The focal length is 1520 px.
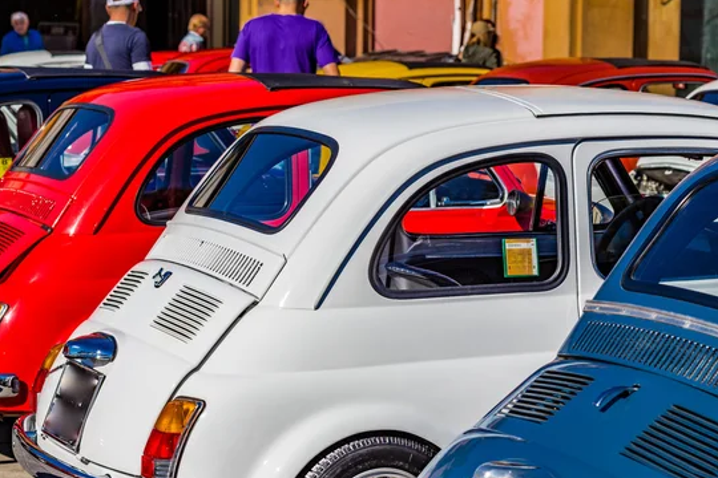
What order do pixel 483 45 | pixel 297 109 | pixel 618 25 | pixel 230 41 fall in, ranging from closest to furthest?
pixel 297 109
pixel 483 45
pixel 618 25
pixel 230 41

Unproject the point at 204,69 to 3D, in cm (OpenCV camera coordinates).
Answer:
(-157, -171, 1541)

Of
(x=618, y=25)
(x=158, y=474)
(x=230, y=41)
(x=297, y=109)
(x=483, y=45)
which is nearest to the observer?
(x=158, y=474)

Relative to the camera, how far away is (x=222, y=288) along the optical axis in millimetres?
5174

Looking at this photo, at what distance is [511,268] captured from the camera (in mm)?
5409

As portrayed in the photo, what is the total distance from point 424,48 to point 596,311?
17.9 metres

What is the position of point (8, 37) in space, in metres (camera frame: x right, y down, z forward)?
(-4.87, -2.80, 21.21)

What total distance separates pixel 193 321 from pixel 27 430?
924mm

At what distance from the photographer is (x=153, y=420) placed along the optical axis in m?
4.88

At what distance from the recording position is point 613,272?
15.0 ft

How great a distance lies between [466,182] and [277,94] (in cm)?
133

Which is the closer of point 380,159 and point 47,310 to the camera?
point 380,159

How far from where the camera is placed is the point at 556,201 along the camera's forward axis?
17.8 feet

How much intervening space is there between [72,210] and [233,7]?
1874cm

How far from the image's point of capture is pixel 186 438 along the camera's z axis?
4747 millimetres

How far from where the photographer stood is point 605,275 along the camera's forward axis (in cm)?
545

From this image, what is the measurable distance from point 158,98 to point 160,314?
1910 mm

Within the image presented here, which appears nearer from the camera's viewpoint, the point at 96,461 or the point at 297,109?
the point at 96,461

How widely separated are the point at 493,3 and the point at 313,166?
1597cm

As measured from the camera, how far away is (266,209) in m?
5.59

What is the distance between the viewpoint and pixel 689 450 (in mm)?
3619

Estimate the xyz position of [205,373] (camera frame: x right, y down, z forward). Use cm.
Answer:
(-49, 43, 485)

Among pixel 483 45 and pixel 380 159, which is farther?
pixel 483 45
